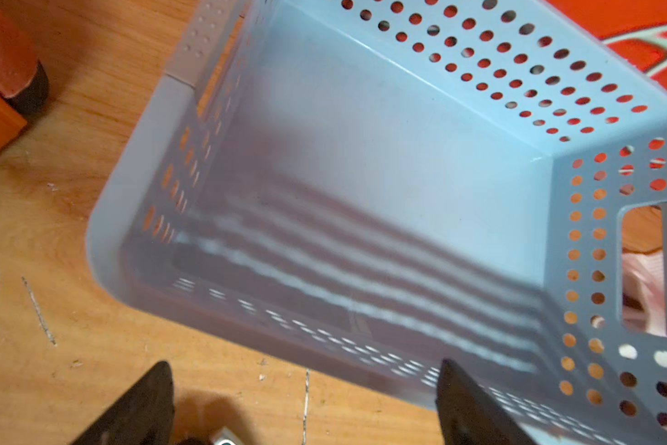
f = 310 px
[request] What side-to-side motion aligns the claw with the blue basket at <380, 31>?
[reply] About 2.2 in to the right.
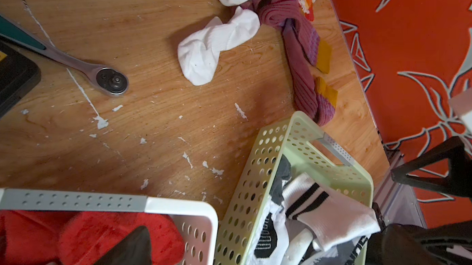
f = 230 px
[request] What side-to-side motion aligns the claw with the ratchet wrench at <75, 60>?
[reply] About 7.4 in to the left.
